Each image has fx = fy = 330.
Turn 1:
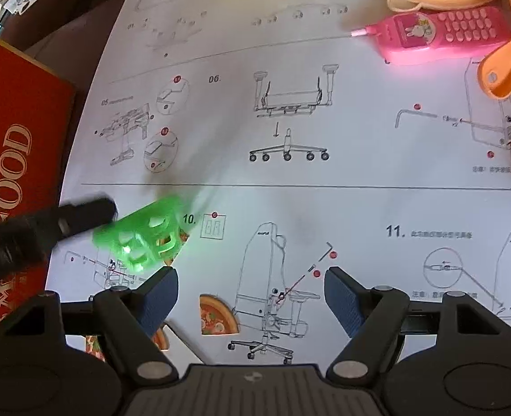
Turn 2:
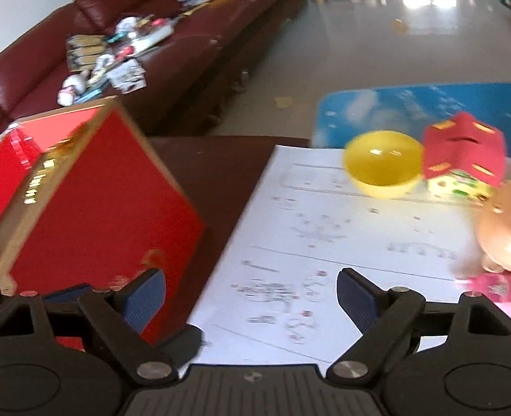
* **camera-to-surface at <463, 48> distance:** 1.313 metres
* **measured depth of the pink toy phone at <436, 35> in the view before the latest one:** 0.163 metres
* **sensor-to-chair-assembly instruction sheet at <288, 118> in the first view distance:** 0.210 metres
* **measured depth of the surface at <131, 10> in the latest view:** 1.591 metres
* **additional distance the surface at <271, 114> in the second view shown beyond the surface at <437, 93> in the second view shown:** 0.991 metres
